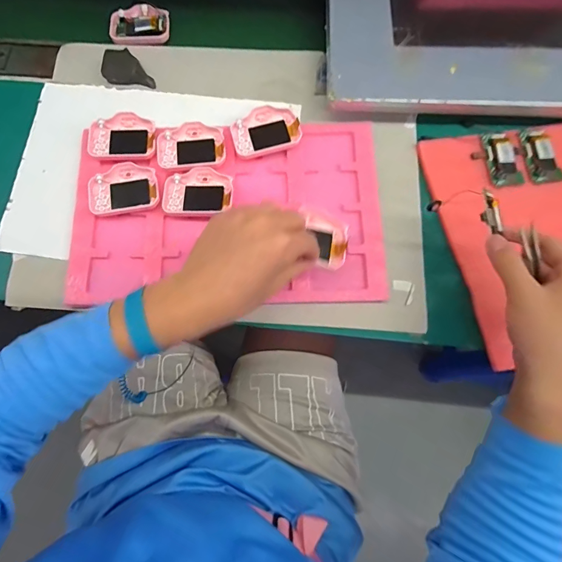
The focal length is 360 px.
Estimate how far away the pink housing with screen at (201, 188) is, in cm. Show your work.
Endpoints: (162, 191), (232, 191)
Real span ~ 8.5 cm
Apparent span = 232 - 162 = 70 px
Depth = focal length * real span / apparent span = 360 * 8.5 / 70 = 43.7 cm
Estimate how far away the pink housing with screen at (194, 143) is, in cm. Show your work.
Endpoints: (156, 148), (224, 141)
Real span ~ 8.5 cm
Apparent span = sqrt((224 - 156)**2 + (148 - 141)**2) = 68 px
Depth = focal length * real span / apparent span = 360 * 8.5 / 68 = 45.0 cm
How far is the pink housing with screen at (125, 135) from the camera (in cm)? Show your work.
Endpoints: (87, 137), (154, 137)
Real span ~ 8.6 cm
Apparent span = 154 - 87 = 67 px
Depth = focal length * real span / apparent span = 360 * 8.6 / 67 = 46.2 cm
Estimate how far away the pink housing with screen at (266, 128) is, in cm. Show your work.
Endpoints: (232, 139), (299, 120)
Real span ~ 8.9 cm
Apparent span = sqrt((299 - 232)**2 + (139 - 120)**2) = 70 px
Depth = focal length * real span / apparent span = 360 * 8.9 / 70 = 45.8 cm
